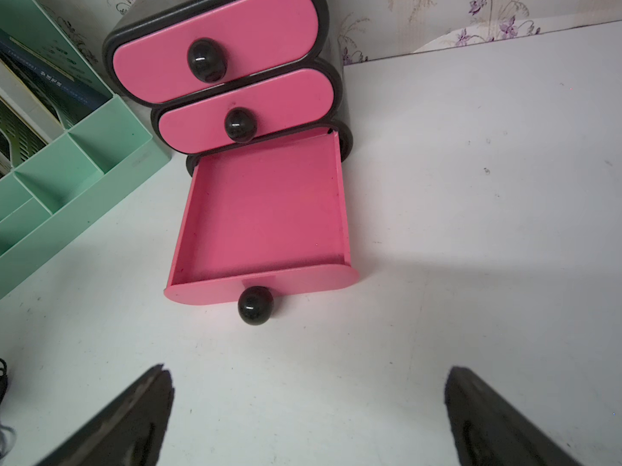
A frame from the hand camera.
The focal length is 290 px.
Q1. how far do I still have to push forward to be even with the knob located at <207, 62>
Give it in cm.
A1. 18.7

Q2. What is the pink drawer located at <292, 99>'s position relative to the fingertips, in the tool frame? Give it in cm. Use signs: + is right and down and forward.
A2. (-1.1, -6.0, +22.5)

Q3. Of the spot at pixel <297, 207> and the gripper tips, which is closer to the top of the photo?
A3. the spot at pixel <297, 207>

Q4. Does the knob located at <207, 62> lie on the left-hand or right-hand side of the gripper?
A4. left

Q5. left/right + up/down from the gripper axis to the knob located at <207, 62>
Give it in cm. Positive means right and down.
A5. (-7.6, -8.9)

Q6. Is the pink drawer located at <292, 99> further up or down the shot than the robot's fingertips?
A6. up

